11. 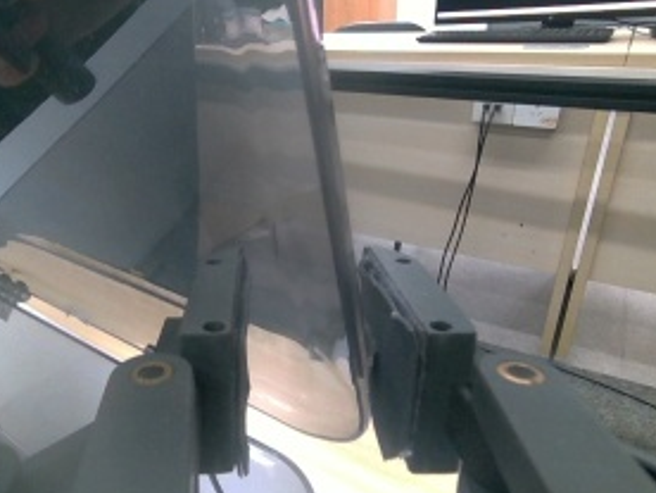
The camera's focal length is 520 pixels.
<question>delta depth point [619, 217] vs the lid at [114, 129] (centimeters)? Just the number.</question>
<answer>108.0</answer>
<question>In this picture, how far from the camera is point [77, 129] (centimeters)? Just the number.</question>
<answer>12.8</answer>
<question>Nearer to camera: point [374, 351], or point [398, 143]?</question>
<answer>point [374, 351]</answer>
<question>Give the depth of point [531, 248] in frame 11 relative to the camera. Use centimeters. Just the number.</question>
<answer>129.8</answer>
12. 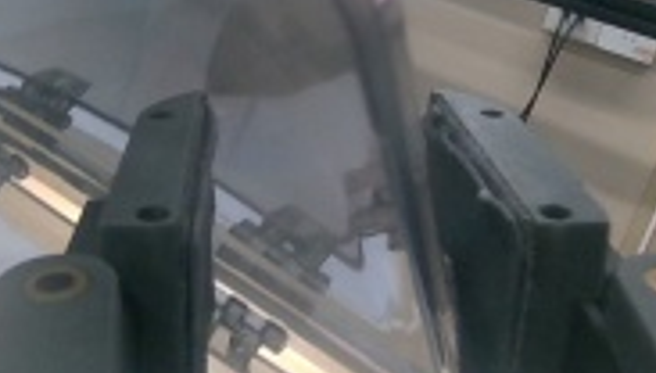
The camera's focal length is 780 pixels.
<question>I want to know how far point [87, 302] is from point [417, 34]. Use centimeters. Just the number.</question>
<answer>137.9</answer>
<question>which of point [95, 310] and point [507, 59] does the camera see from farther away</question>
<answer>point [507, 59]</answer>
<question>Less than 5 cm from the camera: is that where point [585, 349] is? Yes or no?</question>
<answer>No.</answer>
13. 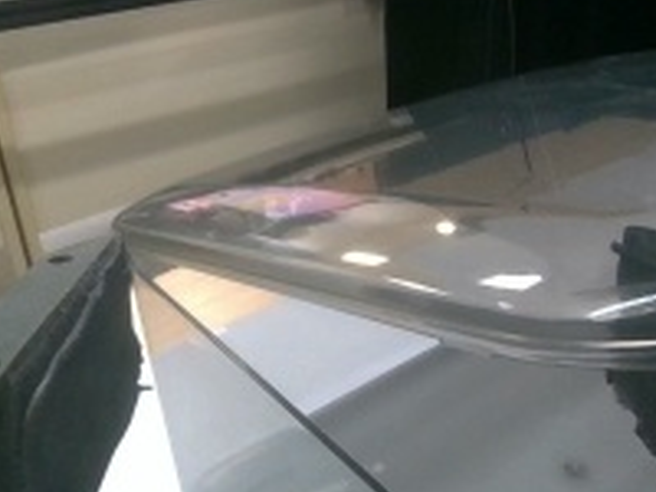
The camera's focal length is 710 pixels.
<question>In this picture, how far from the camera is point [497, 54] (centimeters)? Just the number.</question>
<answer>141.4</answer>
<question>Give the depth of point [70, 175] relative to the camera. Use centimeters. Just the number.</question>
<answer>140.9</answer>
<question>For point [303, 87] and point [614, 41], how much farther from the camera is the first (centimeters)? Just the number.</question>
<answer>34.1</answer>
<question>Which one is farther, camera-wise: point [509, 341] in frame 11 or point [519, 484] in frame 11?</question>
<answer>point [509, 341] in frame 11</answer>
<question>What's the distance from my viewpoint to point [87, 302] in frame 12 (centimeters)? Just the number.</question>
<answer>6.5</answer>
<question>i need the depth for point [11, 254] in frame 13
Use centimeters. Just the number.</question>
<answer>138.6</answer>
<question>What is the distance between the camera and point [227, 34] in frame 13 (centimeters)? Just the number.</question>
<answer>150.4</answer>
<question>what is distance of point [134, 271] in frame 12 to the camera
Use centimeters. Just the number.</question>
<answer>7.3</answer>
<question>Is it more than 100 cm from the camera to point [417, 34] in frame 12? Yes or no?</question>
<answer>Yes.</answer>
